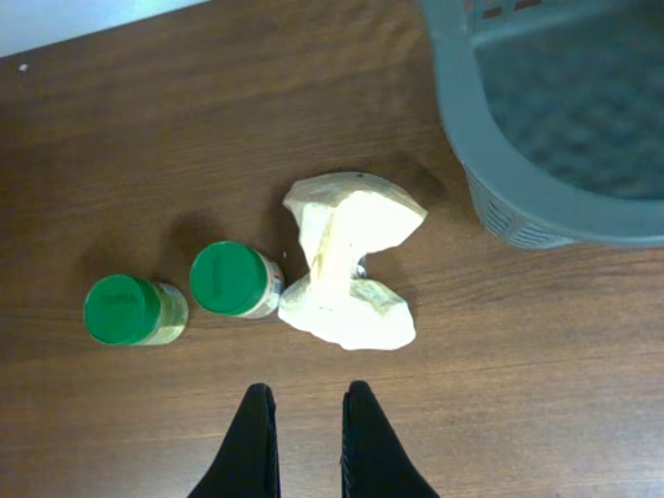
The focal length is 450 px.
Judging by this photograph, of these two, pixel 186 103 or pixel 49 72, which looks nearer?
pixel 186 103

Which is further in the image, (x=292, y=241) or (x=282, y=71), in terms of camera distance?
(x=282, y=71)

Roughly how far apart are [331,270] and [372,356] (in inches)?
4.18

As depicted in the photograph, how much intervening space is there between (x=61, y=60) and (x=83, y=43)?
0.038m

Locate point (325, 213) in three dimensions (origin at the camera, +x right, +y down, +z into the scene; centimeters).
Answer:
(-0.6, -3.2, 40.6)

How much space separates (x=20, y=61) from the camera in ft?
2.036

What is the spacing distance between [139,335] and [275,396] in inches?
5.72

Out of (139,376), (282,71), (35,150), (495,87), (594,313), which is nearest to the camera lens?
(594,313)

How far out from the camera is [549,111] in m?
0.429

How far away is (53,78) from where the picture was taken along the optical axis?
602 millimetres

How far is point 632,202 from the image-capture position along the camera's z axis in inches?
6.42

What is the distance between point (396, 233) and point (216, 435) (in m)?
0.276

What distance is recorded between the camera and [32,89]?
0.606m

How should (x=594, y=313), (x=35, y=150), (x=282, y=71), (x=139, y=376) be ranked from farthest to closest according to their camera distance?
(x=35, y=150), (x=282, y=71), (x=139, y=376), (x=594, y=313)

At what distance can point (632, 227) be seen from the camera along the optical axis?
161 mm

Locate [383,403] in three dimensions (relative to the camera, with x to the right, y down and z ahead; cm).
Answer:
(5.0, 14.9, 43.2)

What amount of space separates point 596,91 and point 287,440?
0.453 m

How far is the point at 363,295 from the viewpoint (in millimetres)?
420

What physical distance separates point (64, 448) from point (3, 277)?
0.742 ft

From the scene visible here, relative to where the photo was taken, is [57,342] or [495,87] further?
[57,342]

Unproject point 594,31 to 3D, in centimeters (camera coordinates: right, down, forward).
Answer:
(25.8, -21.5, 43.7)

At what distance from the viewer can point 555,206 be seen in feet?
0.552

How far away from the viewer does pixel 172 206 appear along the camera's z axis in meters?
0.523
